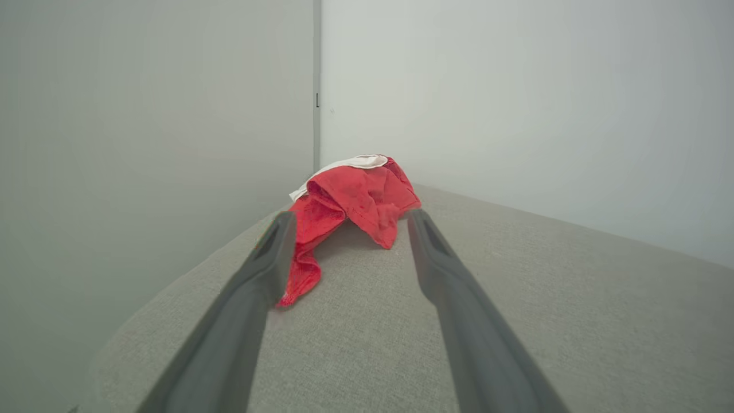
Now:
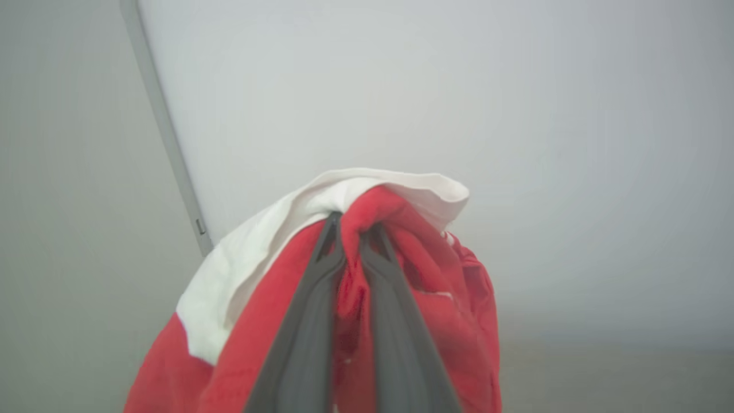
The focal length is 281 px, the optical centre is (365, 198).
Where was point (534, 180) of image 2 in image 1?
[582, 87]
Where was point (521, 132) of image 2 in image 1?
[578, 43]
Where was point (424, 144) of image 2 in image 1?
[497, 46]
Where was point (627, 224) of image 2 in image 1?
[655, 137]
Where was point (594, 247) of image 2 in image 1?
[623, 155]
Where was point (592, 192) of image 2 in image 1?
[629, 103]
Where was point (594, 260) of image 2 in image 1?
[621, 168]
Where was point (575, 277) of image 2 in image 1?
[602, 182]
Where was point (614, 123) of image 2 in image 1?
[657, 43]
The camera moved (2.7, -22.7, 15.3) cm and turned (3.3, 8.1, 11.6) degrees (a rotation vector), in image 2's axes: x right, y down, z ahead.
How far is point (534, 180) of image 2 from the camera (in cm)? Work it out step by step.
Match in image 1: (582, 87)
Lens distortion: too large to triangulate
Depth by eye ≈ 43.6 cm
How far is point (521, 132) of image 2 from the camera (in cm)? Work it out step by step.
Match in image 1: (578, 43)
Lens distortion: too large to triangulate
Depth by eye ≈ 41.5 cm
